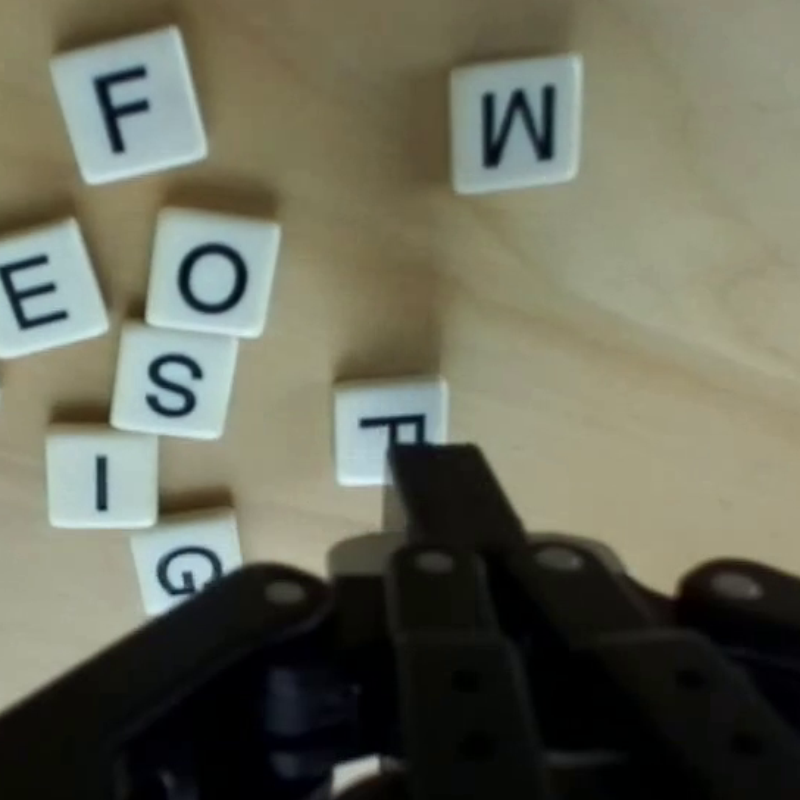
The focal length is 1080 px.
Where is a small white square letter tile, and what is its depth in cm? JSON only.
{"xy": [27, 271], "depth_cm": 16.5}
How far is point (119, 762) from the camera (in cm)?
9.4
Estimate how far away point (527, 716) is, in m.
0.093
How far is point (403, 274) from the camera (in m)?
0.174
